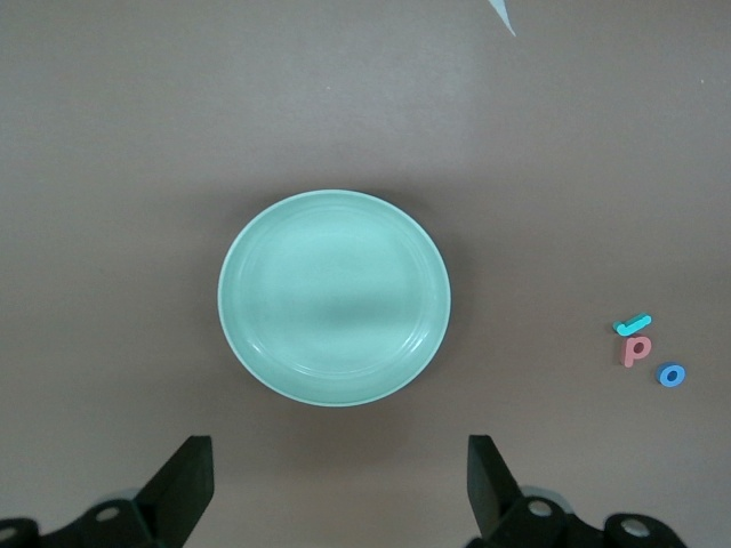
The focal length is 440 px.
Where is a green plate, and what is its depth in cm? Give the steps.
Location: (334, 284)
Endpoints: (218, 297), (449, 297)
Size in pixels = 449 − 218 = 231 px
Physical size ≈ 19.6 cm
Depth = focal length × physical size ÷ size in pixels = 440 × 19.6 ÷ 231 = 37.3 cm
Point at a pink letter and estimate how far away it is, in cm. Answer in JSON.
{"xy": [635, 348], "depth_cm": 42.7}
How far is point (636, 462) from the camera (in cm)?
46.8
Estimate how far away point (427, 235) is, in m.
0.361
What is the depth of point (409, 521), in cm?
48.1
